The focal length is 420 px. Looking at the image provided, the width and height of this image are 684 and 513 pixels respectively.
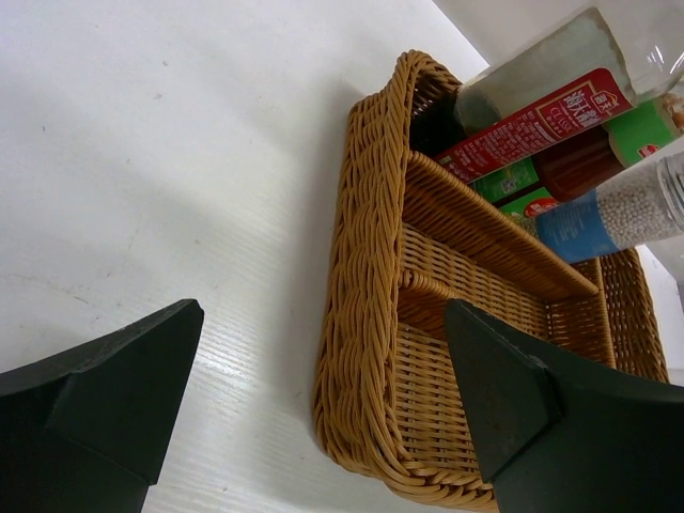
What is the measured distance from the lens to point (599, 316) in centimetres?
37.6

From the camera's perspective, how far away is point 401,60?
287 mm

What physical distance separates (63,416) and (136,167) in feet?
0.547

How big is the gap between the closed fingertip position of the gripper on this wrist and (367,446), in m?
0.075

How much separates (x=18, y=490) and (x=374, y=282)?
0.163m

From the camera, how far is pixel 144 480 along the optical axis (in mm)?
108

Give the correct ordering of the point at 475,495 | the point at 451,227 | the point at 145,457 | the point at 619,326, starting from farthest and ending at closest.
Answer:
the point at 619,326 > the point at 451,227 > the point at 475,495 > the point at 145,457

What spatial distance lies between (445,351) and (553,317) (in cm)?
17.2

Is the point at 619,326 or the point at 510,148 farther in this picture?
the point at 619,326

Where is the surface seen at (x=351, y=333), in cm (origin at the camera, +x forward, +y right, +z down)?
(22.7, 0.9, 3.9)

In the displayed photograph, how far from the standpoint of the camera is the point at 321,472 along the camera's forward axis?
0.227 m

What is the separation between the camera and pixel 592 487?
0.223 feet

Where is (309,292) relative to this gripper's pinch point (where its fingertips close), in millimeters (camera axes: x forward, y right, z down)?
(109, -11, 2)

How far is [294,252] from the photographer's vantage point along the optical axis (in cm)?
26.0

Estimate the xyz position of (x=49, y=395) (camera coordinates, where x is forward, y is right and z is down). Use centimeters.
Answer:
(7.3, -5.0, 2.4)

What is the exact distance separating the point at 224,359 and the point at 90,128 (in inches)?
5.26

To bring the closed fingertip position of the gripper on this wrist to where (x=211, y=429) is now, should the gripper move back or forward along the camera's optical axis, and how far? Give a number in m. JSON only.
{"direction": "forward", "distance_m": 0.049}

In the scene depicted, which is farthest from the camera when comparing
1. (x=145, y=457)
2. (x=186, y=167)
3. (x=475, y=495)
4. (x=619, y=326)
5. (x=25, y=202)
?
(x=619, y=326)

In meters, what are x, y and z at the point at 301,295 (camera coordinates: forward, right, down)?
(0.254, -0.020, 0.020)

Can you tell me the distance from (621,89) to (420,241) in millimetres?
155

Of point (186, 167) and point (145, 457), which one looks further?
point (186, 167)

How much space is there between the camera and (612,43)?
21.5cm

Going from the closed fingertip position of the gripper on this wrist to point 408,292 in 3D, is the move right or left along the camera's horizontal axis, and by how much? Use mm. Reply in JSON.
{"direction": "right", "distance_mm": 45}

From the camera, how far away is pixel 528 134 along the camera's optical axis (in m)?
0.253

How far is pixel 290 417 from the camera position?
8.89 inches

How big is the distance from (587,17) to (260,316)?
9.60 inches

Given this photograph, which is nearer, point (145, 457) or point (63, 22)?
point (145, 457)
